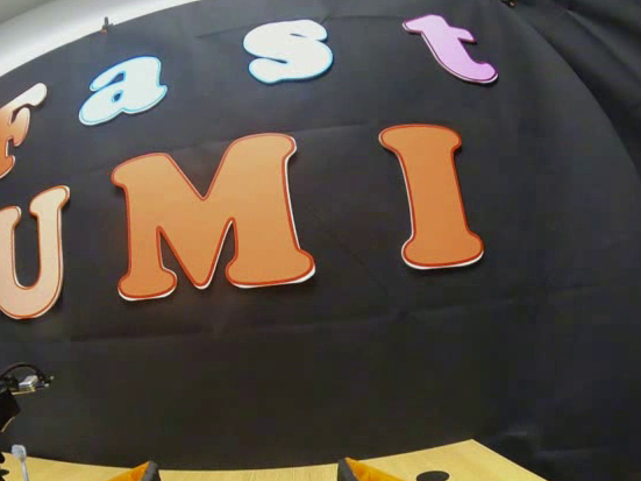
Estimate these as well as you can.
The spot at column 64, row 388 to the spot at column 501, row 115, how far in metres?
Answer: Approx. 1.173 m.
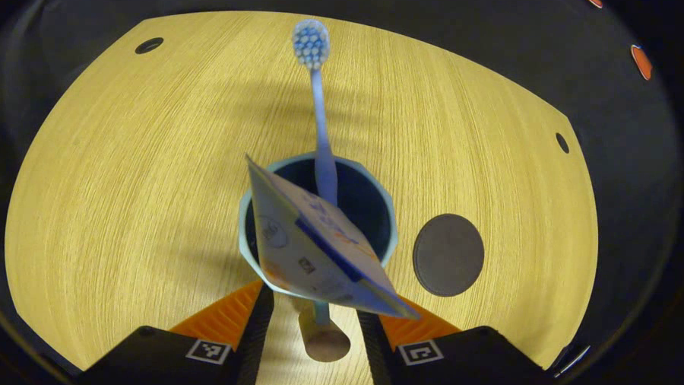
The spot at column 501, row 229 to the spot at column 499, row 100, how far in metres?
Answer: Approx. 0.297 m.
